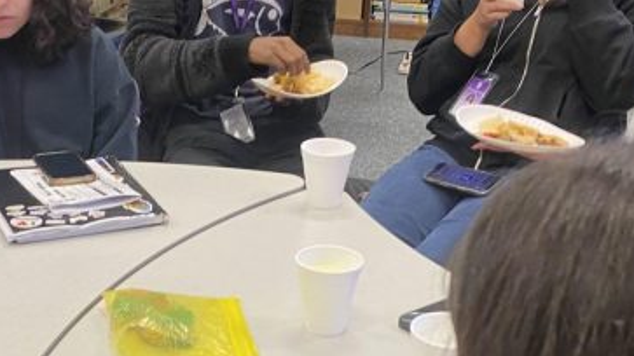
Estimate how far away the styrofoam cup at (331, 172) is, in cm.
134.2
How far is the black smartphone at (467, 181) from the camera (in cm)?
182.5
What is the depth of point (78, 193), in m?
1.33
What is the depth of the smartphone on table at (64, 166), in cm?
140.0
